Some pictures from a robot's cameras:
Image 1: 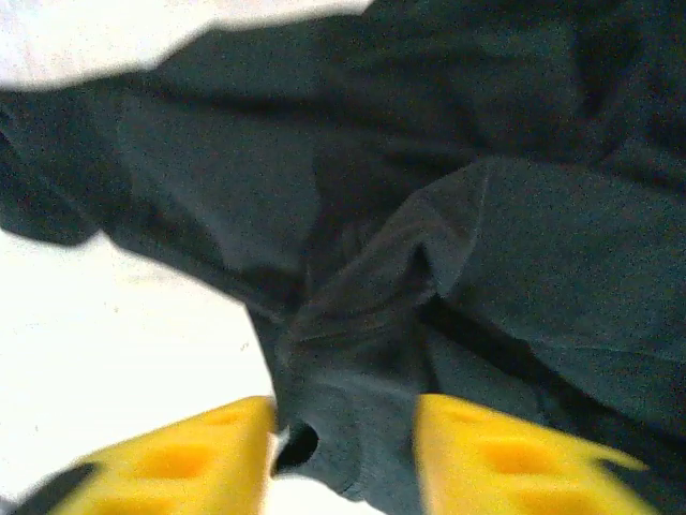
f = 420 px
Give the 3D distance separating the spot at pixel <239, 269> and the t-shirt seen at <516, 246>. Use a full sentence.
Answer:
The straight-line distance between the spot at pixel <239, 269> and the t-shirt seen at <516, 246> is 15.5 cm.
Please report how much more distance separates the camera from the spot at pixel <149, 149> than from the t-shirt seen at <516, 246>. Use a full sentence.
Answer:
The additional distance from the camera to the spot at pixel <149, 149>, beyond the t-shirt seen at <516, 246>, is 6.6 cm.
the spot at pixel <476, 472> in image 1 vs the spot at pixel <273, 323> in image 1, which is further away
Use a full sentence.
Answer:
Given the spot at pixel <476, 472> in image 1 and the spot at pixel <273, 323> in image 1, the farther one from the lens is the spot at pixel <273, 323> in image 1.
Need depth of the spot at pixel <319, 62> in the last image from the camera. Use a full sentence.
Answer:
From the look of it, the spot at pixel <319, 62> in the last image is 24.9 cm from the camera.
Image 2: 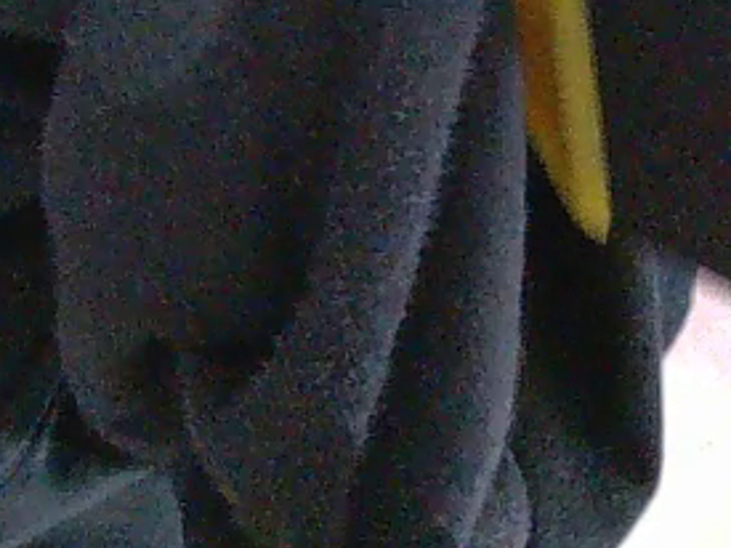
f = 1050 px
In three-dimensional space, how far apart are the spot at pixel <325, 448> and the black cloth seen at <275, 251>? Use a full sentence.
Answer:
The real-world distance between the spot at pixel <325, 448> and the black cloth seen at <275, 251> is approximately 1.8 cm.
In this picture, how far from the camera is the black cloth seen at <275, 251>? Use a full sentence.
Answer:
The distance between the lens and the black cloth seen at <275, 251> is 8.6 cm.
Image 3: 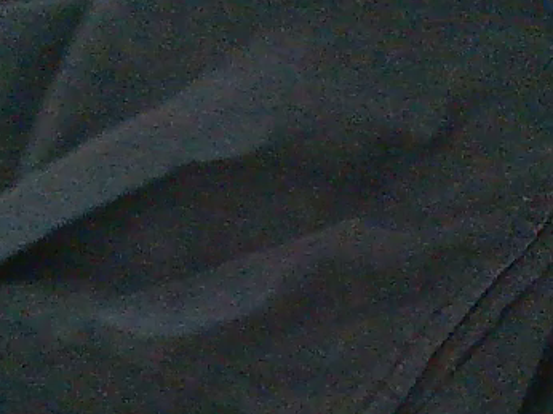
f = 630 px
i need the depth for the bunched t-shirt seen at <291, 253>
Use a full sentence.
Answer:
The camera is separated from the bunched t-shirt seen at <291, 253> by 15.7 cm.
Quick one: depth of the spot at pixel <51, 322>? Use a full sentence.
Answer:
Along the camera's viewing axis, the spot at pixel <51, 322> is 16.6 cm out.
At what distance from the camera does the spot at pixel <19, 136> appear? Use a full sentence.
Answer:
The spot at pixel <19, 136> is at a depth of 20.0 cm.
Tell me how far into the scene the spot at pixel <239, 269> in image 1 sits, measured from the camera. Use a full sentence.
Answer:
The estimated depth of the spot at pixel <239, 269> in image 1 from the camera is 25.5 cm.
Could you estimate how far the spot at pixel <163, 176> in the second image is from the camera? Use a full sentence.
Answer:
The spot at pixel <163, 176> in the second image has a depth from the camera of 8.6 cm.
